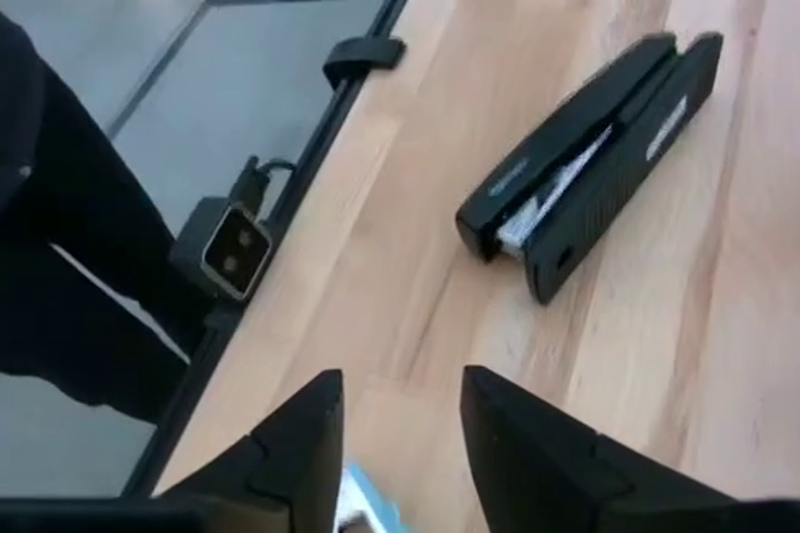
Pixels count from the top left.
The black stapler at <537, 213> has a width of 5.4 centimeters.
Lengthwise, the black stapler at <537, 213> comes in at around 13.7 centimeters.
The range from the camera to the black stapler at <537, 213> is 25.3 centimeters.
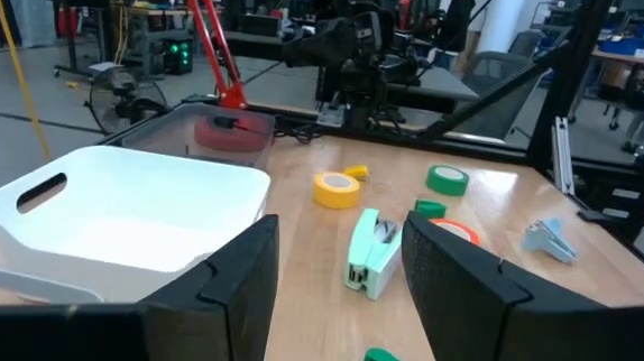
The yellow tape roll at <336, 193> has a width of 6.0 centimeters.
The range from the camera to the green tape at <448, 181> is 54.7 centimeters.
